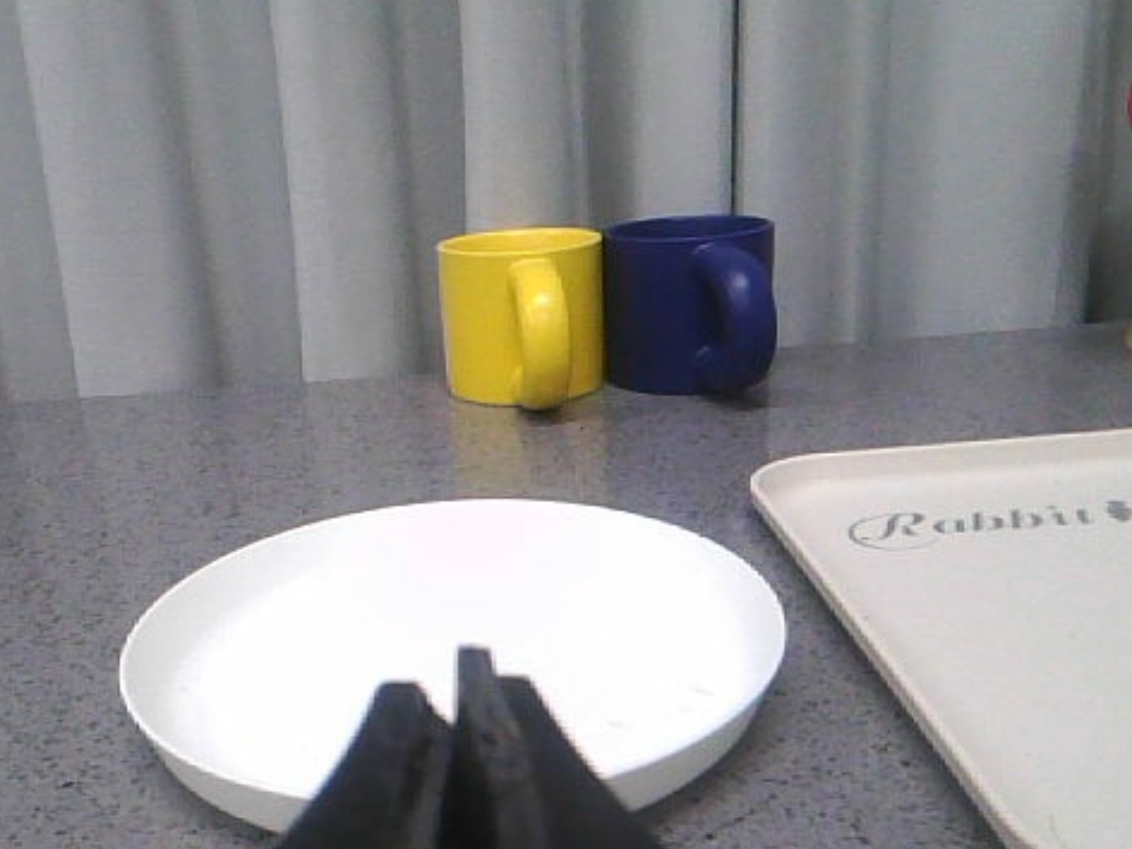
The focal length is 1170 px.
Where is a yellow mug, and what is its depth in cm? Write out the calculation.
Location: (519, 288)
Edges: (444, 321), (600, 317)
Size in the image = sqrt((600 - 444)^2 + (321 - 317)^2) = 156 px
Physical size ≈ 8.2 cm
Distance = focal length * physical size / size in the image = 1170 * 8.2 / 156 = 61.5 cm
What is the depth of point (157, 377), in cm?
71.0
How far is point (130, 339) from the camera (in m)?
0.700
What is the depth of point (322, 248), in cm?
67.9
